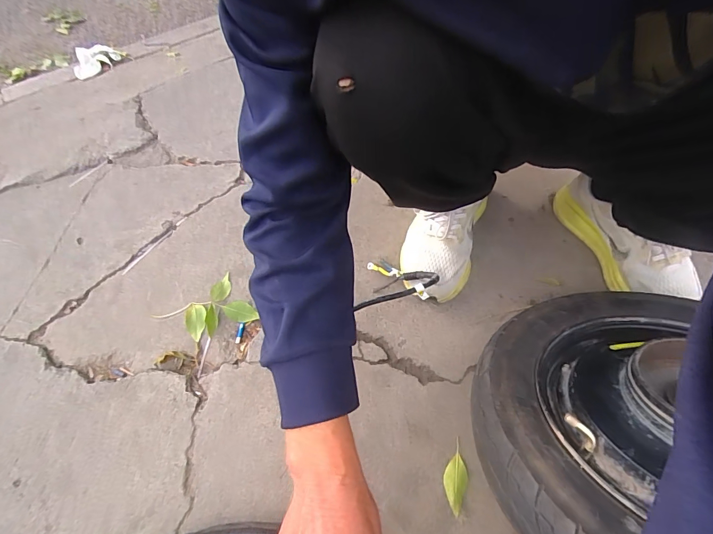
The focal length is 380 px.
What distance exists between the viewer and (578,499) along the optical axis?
28.0 cm

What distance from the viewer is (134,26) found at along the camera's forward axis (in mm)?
1451

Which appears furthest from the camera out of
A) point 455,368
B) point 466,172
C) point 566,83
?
point 455,368

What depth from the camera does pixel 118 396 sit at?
1.721 feet

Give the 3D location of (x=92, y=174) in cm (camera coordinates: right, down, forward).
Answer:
(-58.1, -20.3, 83.2)

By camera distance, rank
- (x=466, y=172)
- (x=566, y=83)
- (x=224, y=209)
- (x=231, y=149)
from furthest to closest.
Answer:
(x=231, y=149) → (x=224, y=209) → (x=466, y=172) → (x=566, y=83)

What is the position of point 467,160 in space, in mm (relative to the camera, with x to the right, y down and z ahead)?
(92, -88, 313)

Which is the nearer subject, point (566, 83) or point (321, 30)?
point (566, 83)

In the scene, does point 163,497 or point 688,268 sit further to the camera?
point 688,268

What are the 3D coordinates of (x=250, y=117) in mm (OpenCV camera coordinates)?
(-87, -122, 310)

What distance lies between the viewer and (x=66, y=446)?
49.1cm

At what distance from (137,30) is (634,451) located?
73.36 inches

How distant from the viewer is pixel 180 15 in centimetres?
147.4

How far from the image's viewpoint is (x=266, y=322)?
344 mm

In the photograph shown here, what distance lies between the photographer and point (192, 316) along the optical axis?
1.942 ft

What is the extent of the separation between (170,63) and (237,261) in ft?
2.880

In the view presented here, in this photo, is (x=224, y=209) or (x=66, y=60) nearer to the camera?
(x=224, y=209)

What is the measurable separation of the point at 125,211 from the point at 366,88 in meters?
0.697

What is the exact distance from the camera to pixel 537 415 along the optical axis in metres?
0.347

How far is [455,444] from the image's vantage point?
0.460 metres

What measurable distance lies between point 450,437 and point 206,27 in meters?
1.538

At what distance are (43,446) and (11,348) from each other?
0.186m

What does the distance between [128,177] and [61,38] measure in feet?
3.785
